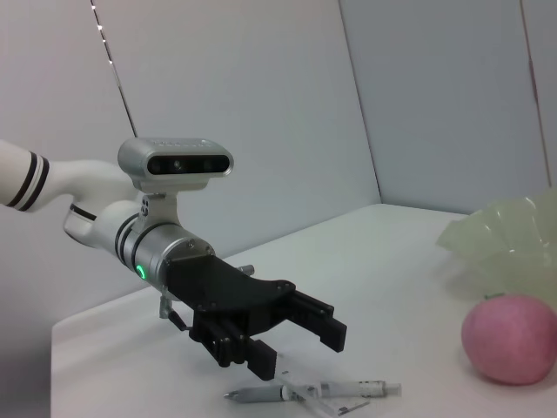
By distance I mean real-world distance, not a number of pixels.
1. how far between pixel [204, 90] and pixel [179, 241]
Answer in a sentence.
The real-world distance between pixel [204, 90] and pixel [179, 241] is approximately 46.2 centimeters.
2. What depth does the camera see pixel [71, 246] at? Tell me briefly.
Pixel [71, 246] is at a depth of 81.1 centimeters.
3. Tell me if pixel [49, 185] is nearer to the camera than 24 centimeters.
No.
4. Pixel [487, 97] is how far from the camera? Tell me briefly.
Pixel [487, 97] lies at roughly 68.1 centimeters from the camera.
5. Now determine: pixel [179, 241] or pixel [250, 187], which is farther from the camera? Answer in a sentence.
Measured from the camera, the farther of pixel [179, 241] and pixel [250, 187] is pixel [250, 187].
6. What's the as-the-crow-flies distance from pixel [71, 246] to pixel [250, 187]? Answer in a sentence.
Measured point to point, pixel [71, 246] and pixel [250, 187] are 29.9 centimeters apart.
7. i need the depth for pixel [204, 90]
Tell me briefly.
The distance between the lens and pixel [204, 90] is 85.4 centimeters.
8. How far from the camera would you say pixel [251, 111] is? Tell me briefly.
Measured from the camera, pixel [251, 111] is 88.8 centimeters away.
